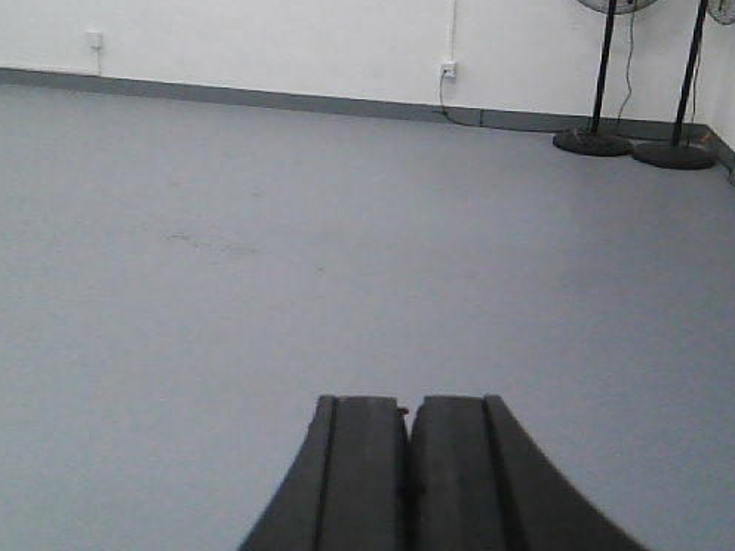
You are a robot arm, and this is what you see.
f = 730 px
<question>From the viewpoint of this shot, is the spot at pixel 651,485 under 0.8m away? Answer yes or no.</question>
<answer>no</answer>
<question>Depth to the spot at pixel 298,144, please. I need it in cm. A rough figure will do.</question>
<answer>roughly 370cm</answer>
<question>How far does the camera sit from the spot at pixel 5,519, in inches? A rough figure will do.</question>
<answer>roughly 55in</answer>
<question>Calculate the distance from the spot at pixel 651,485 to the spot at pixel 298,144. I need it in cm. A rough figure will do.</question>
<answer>roughly 264cm</answer>
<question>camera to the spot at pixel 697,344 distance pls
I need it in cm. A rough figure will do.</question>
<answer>roughly 197cm</answer>
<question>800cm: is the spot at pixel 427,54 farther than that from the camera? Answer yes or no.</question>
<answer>no</answer>
